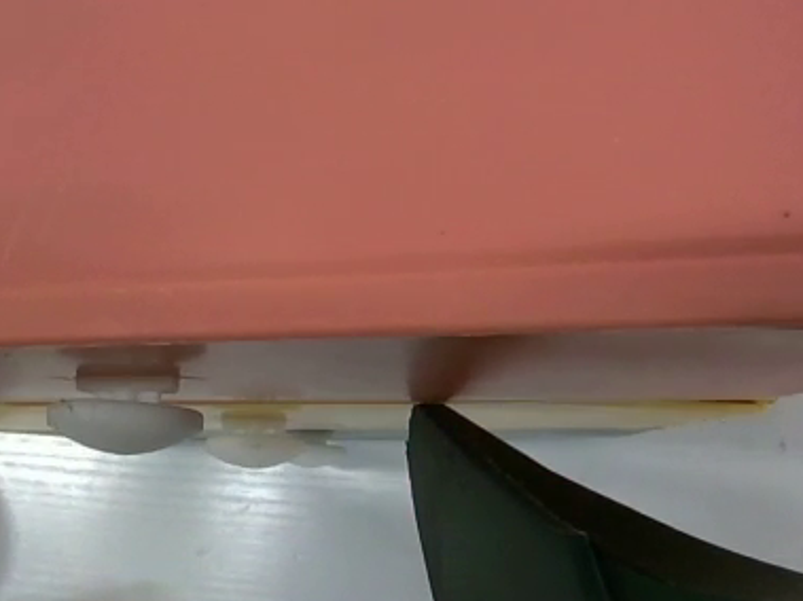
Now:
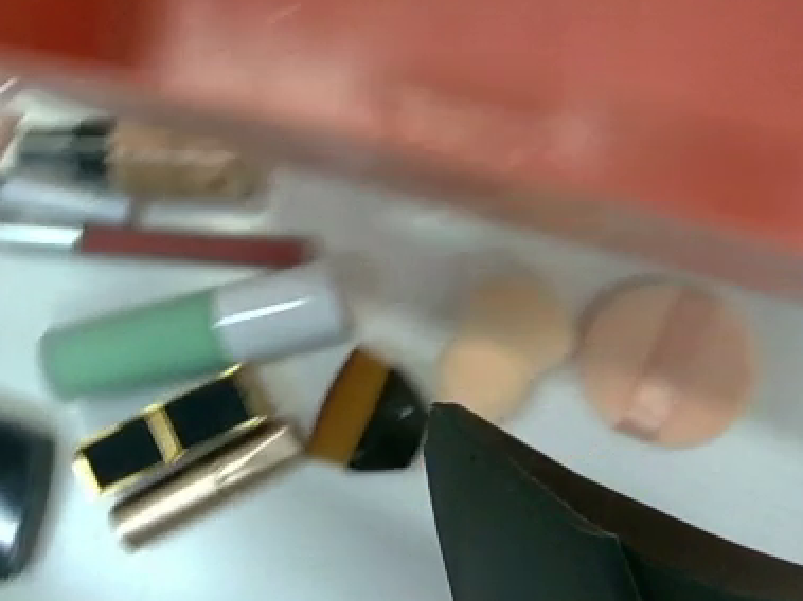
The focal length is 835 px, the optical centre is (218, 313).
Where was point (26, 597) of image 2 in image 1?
out of view
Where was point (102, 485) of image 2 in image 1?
out of view
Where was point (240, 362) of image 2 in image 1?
out of view
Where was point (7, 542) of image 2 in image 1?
out of view
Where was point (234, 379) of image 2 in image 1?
out of view
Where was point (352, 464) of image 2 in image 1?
out of view
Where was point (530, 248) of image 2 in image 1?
out of view
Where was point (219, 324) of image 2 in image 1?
out of view
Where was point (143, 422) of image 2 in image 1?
out of view
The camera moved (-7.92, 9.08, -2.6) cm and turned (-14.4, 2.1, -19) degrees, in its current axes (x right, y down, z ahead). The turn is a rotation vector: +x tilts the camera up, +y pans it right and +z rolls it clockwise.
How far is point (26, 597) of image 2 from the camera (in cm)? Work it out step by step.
In image 1: out of view, so can't triangulate
Estimated depth ≈ 35.0 cm
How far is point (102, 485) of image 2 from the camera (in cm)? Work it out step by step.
In image 1: out of view, so can't triangulate
Estimated depth ≈ 32.5 cm
